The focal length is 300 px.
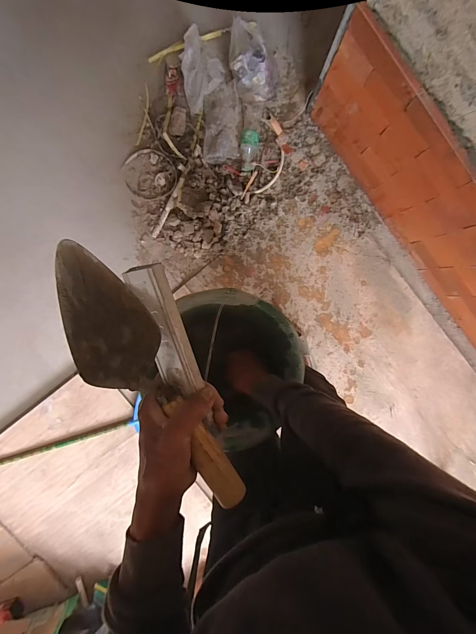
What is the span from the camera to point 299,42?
101.5cm

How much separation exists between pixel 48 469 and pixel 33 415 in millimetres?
225

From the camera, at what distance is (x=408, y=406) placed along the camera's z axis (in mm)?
1158

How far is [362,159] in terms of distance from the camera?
3.173ft

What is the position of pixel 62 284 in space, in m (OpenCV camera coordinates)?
(-0.173, -0.032, 0.295)

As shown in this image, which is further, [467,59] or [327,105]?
[327,105]

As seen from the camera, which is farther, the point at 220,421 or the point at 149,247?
the point at 149,247

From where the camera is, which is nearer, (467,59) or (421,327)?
(467,59)

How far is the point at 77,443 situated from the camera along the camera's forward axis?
1.150 m

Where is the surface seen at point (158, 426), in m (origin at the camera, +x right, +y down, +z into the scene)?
(-0.077, 0.106, 0.292)

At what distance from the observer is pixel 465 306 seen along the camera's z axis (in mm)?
1022

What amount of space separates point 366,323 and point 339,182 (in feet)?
1.732

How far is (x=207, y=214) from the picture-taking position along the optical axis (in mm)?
1030

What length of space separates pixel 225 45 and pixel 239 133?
288mm

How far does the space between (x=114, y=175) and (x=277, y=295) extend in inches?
29.25

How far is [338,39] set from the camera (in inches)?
29.29

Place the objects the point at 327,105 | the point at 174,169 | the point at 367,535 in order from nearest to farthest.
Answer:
1. the point at 367,535
2. the point at 327,105
3. the point at 174,169

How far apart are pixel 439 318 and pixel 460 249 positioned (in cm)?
36.6

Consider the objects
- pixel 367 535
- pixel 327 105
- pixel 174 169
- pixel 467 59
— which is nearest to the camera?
pixel 367 535

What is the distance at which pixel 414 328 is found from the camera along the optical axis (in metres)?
1.124

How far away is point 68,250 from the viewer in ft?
0.972

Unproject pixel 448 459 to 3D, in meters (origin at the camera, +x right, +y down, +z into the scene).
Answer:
(0.819, 0.556, 1.169)

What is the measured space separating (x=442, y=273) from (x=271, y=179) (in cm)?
65.9
